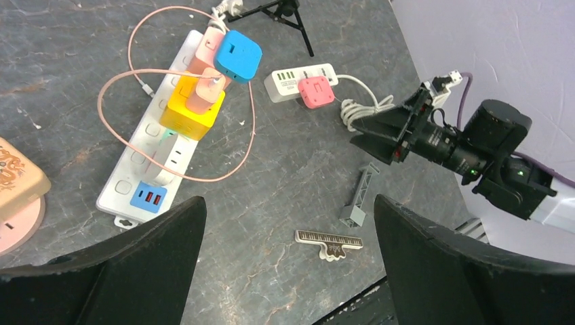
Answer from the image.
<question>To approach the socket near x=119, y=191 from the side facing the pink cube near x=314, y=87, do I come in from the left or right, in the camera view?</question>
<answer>right</answer>
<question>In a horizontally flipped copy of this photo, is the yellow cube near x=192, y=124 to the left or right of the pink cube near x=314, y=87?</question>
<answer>right</answer>
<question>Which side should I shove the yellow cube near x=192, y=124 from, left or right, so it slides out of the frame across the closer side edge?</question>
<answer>right</answer>
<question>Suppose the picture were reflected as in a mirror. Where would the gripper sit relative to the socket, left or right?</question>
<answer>left</answer>
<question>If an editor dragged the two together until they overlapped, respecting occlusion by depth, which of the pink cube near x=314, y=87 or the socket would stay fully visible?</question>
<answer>the socket</answer>
